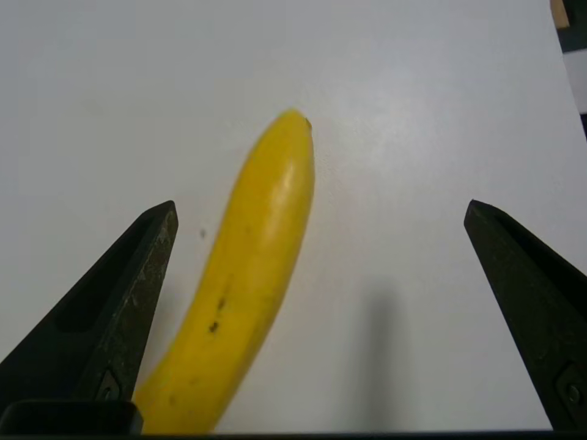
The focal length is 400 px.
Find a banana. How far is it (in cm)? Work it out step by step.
Location: (190, 387)
Edge pixels: (206, 265), (281, 300)
Size in the image = √((281 − 206)² + (300 − 265)²) = 83 px
True size ≈ 3.3 cm
Distance from the camera = focal length × true size ÷ size in the image = 400 × 3.3 ÷ 83 = 15.9 cm
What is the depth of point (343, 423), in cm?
17.9
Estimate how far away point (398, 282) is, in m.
0.187
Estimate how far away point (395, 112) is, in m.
0.200
